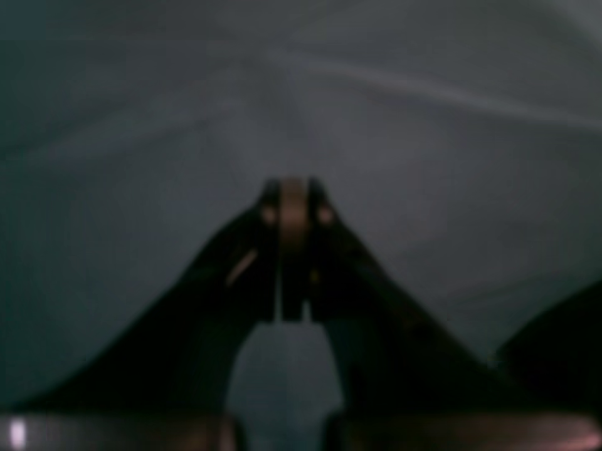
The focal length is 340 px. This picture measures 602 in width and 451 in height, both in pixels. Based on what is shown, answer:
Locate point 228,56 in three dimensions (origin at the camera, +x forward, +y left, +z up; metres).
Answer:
(0.198, 0.042, 0.099)

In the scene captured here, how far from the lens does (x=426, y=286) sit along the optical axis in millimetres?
202

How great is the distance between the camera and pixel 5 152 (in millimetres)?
189

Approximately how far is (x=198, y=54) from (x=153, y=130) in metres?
0.05

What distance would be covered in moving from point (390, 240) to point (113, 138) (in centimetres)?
17.0

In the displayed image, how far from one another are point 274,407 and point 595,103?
264mm

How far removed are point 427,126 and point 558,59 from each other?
0.09 m

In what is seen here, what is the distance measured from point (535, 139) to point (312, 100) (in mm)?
136

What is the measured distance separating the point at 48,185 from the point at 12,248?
41 millimetres

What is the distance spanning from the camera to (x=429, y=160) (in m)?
0.20

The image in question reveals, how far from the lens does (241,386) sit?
0.628 ft

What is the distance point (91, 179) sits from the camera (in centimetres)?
19.1

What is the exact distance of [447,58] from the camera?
206 millimetres

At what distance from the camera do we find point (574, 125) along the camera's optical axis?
0.687 ft

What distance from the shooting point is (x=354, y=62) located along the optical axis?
0.667 feet

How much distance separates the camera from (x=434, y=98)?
0.20 meters

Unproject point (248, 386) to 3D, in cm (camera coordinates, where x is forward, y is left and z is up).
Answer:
(19.1, 3.0, -9.1)

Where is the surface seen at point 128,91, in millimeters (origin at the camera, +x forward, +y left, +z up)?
(194, 99, 77)
